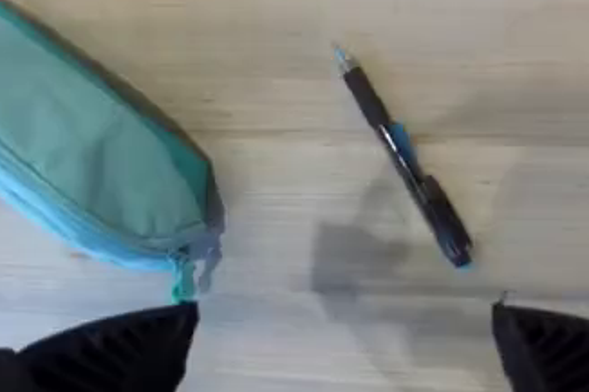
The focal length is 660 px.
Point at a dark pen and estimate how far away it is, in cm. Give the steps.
Pixel: (425, 188)
Edge pixels: (344, 50), (467, 263)
Size in the image = √((467 − 344)² + (263 − 50)²) = 246 px
Real size ≈ 14.0 cm
Distance = focal length × real size / size in the image = 660 × 14.0 / 246 = 37.6 cm
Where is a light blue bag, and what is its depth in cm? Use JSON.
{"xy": [55, 140], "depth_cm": 32.4}
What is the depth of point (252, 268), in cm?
40.4
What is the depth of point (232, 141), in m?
0.39
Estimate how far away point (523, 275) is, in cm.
38.4
